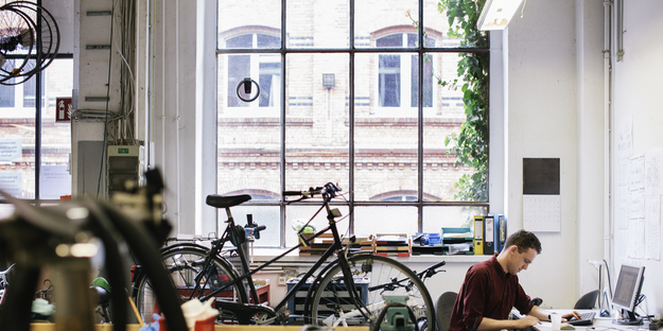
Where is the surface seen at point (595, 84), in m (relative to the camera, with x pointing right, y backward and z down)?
(2.30, -4.30, -0.71)

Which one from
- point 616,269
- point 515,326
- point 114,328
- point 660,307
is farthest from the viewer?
point 616,269

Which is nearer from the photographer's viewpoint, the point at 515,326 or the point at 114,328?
the point at 114,328

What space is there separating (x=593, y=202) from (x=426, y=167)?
58.7 inches

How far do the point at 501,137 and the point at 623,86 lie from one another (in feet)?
3.75

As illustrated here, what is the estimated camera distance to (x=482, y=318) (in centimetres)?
275

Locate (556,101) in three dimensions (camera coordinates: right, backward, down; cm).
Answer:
(206, -452, -59)

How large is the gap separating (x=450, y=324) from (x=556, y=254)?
2.01 m

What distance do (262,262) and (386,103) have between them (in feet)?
6.47

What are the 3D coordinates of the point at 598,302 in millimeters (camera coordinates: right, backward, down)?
(2246, -4159, 1154)

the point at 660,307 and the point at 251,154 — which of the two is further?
the point at 251,154

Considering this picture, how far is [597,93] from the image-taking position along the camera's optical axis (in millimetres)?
4300

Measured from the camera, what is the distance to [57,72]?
5236 millimetres

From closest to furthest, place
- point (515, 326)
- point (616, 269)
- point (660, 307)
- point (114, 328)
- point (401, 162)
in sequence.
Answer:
point (114, 328)
point (515, 326)
point (660, 307)
point (616, 269)
point (401, 162)

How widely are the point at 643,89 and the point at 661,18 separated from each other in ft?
1.70

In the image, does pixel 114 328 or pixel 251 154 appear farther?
pixel 251 154

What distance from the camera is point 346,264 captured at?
3.55 m

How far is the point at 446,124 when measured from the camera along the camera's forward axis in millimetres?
4888

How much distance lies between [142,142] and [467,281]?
300 centimetres

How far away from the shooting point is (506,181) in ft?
15.1

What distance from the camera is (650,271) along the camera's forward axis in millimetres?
3465

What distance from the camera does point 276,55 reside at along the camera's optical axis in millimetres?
4971

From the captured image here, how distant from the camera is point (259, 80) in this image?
4.99m
